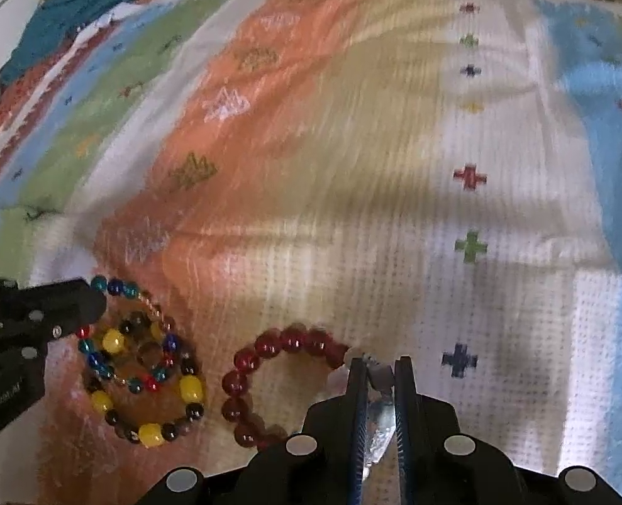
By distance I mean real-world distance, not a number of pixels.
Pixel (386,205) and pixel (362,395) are 12.6 centimeters apart.
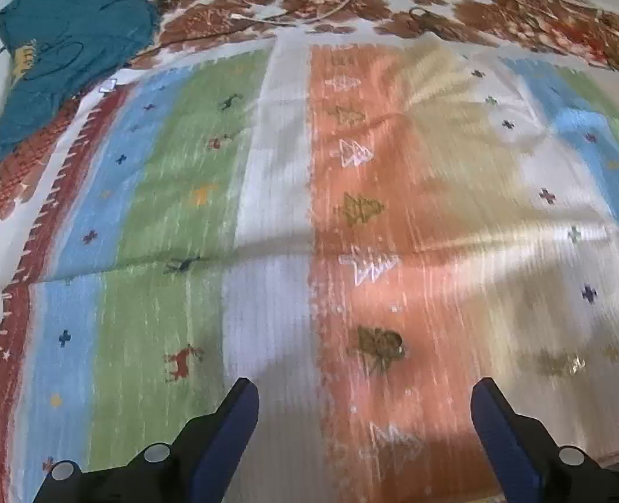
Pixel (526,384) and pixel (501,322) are 5.2 centimeters apart.
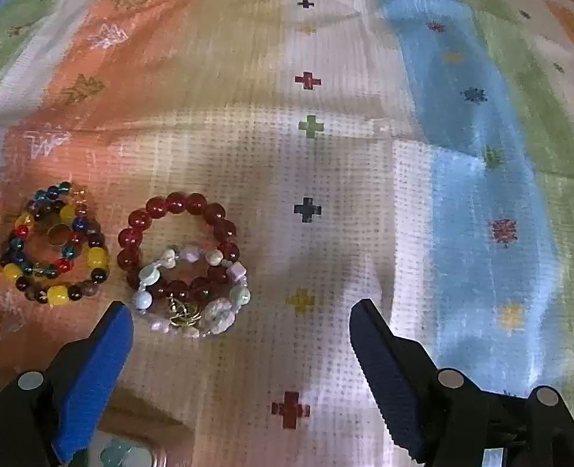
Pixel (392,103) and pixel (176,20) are 21.2 centimeters apart.
